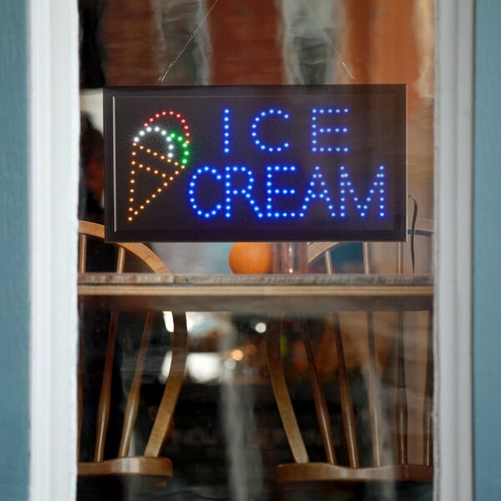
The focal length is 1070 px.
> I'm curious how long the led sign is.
Roughly 0.48 m.
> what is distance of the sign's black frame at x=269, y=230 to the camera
Close to 1.73 m.
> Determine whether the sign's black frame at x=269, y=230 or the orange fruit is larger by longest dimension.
That would be the sign's black frame.
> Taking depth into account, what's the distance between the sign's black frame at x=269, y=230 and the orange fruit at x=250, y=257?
I get 0.26 m.
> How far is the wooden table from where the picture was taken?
Looks like 1.86 m.
